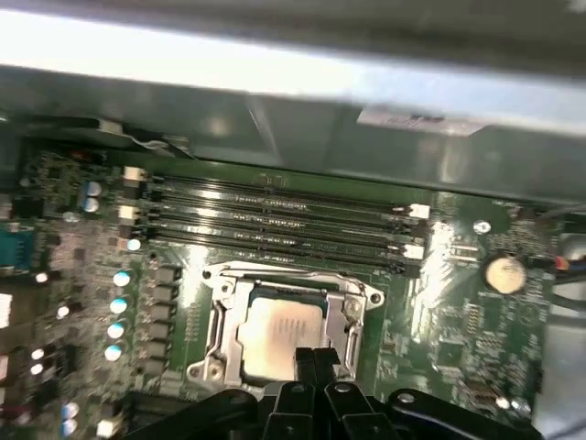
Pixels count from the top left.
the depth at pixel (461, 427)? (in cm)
9.4 cm
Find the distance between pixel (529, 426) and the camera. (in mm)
198 mm
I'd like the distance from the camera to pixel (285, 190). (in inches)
7.9 in
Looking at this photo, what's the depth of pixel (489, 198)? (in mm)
195 mm
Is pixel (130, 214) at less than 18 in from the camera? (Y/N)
Y
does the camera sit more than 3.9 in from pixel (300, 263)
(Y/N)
Y
